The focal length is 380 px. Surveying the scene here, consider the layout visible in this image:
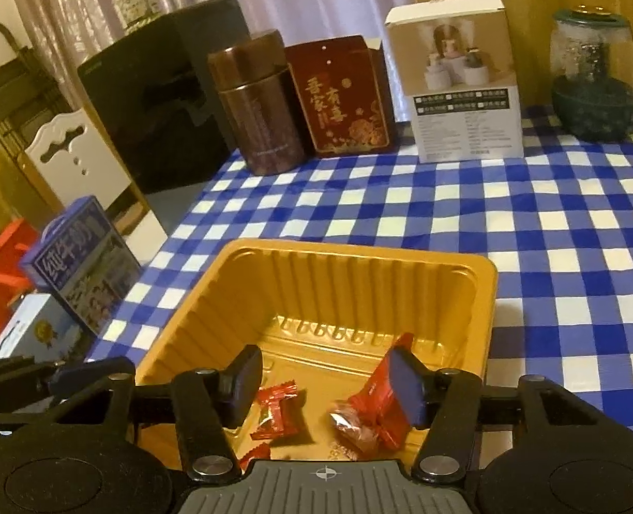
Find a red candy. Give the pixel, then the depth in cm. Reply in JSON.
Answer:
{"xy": [378, 400], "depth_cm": 22.1}

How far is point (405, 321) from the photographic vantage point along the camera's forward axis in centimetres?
27.8

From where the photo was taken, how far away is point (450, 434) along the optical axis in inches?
2.58

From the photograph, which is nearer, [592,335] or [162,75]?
[592,335]

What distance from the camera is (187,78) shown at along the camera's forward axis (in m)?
0.671

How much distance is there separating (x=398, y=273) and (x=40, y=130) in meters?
1.330

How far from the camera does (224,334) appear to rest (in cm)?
29.6

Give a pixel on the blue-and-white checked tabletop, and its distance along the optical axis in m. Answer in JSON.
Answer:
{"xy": [585, 235], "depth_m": 0.291}

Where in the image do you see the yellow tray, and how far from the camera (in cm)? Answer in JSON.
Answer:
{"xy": [477, 297], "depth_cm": 21.7}

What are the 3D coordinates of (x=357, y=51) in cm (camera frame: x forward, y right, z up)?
(41.3, 4.8, 24.5)

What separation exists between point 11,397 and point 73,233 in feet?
2.299

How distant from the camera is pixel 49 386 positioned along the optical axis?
16.2 centimetres

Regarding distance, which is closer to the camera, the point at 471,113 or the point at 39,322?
the point at 471,113

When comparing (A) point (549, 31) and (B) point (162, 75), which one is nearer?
(A) point (549, 31)

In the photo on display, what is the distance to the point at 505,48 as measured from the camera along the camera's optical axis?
0.326 m

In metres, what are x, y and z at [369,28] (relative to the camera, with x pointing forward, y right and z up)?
(1.191, 0.183, 0.809)

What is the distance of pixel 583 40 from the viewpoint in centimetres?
31.2

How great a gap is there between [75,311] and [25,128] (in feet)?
4.901

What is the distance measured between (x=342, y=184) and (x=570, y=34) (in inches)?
13.60

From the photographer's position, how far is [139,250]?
107.6 centimetres
